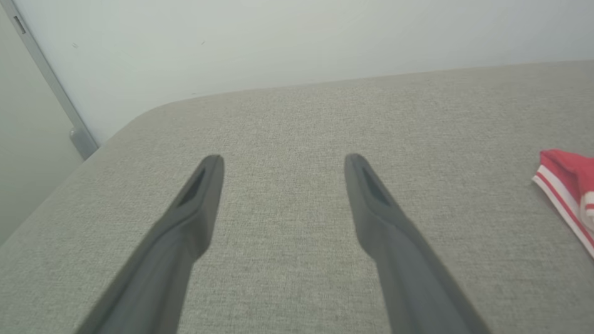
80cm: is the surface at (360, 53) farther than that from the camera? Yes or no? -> No
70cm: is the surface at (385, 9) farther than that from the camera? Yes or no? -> No
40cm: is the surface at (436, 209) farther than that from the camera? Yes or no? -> No
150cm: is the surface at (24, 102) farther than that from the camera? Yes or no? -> No
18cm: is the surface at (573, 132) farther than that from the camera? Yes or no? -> Yes
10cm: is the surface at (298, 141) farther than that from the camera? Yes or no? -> Yes
